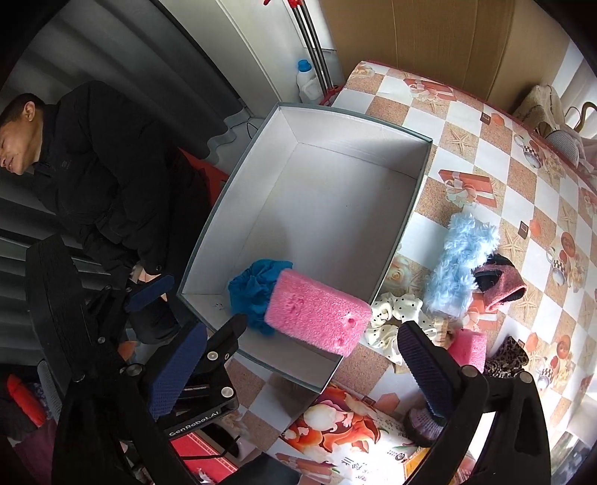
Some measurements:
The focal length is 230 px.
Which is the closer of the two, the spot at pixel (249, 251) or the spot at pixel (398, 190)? The spot at pixel (398, 190)
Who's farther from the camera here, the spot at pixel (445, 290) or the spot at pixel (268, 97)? The spot at pixel (268, 97)
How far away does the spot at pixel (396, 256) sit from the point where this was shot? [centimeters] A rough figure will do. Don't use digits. Twenty-eight centimetres
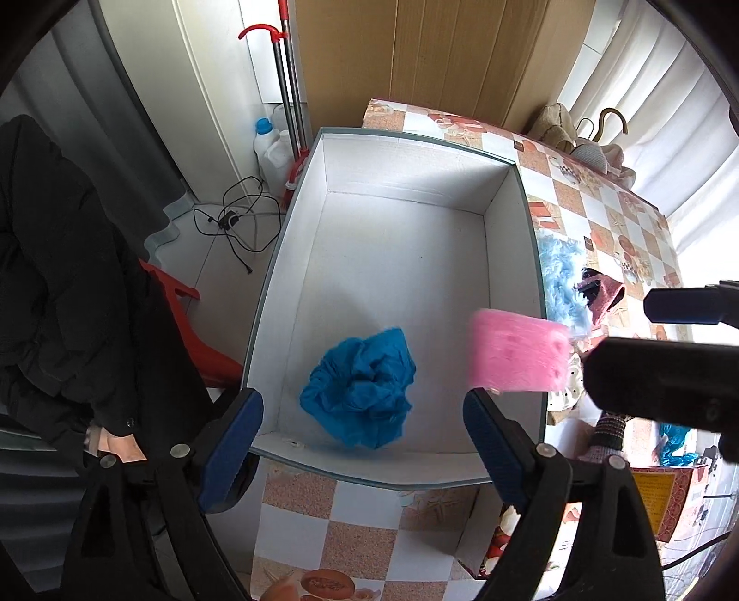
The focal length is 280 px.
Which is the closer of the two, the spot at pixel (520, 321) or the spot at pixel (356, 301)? The spot at pixel (520, 321)
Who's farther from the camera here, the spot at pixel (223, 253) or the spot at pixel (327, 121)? The spot at pixel (223, 253)
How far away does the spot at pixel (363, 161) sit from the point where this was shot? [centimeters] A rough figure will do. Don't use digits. Twenty-seven centimetres
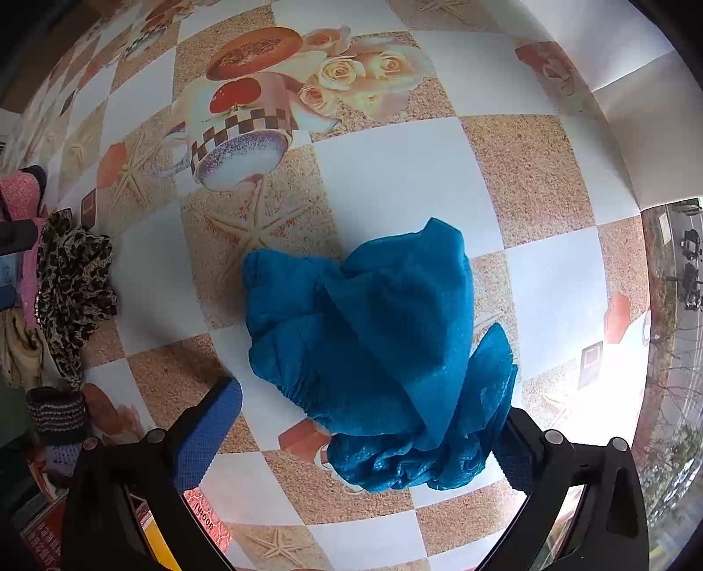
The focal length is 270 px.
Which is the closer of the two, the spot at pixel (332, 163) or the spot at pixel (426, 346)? The spot at pixel (426, 346)
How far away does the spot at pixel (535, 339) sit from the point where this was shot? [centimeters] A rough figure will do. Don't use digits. Ten centimetres
